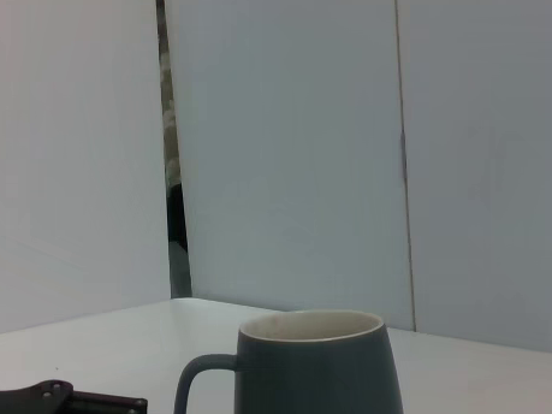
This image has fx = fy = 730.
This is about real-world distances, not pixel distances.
* **distance from the point at (22, 159) to the point at (43, 166):** 1.1 inches.
* **closer to camera (the point at (428, 106) vs the point at (185, 236)):** The point at (428, 106).
* **the point at (486, 389) depth:** 21.4 inches.
* **lens-to-point at (140, 172) distance:** 38.1 inches.
* **the point at (22, 159) depth (from camera):** 33.5 inches.
* **the point at (43, 166) depth:** 34.3 inches.
